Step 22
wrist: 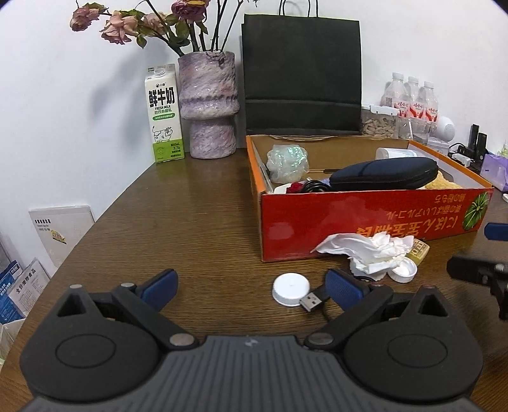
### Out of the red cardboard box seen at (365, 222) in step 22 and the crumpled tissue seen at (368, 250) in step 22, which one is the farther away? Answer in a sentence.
Comparing the crumpled tissue seen at (368, 250) in step 22 and the red cardboard box seen at (365, 222) in step 22, the more distant object is the red cardboard box.

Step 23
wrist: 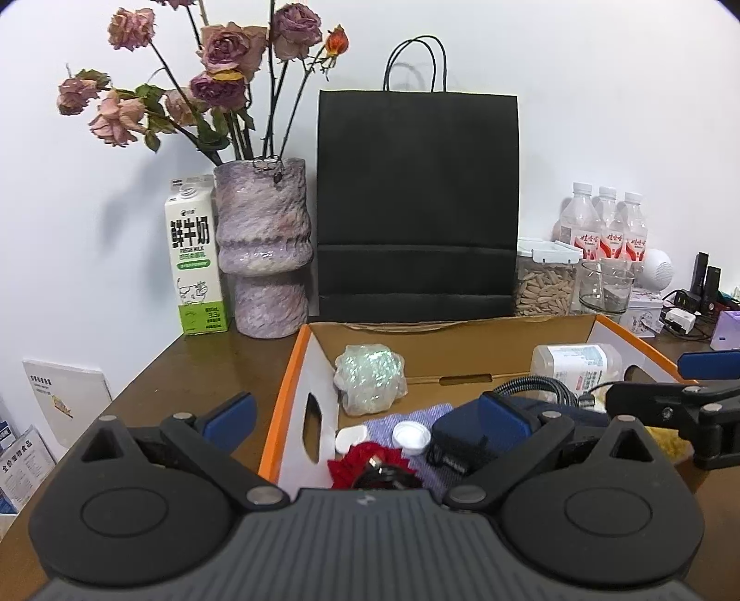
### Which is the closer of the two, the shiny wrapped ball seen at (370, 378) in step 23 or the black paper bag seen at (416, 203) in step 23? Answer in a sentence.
Looking at the shiny wrapped ball seen at (370, 378) in step 23 and the black paper bag seen at (416, 203) in step 23, the camera sits closer to the shiny wrapped ball.

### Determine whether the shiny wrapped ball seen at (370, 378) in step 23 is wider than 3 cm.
Yep.

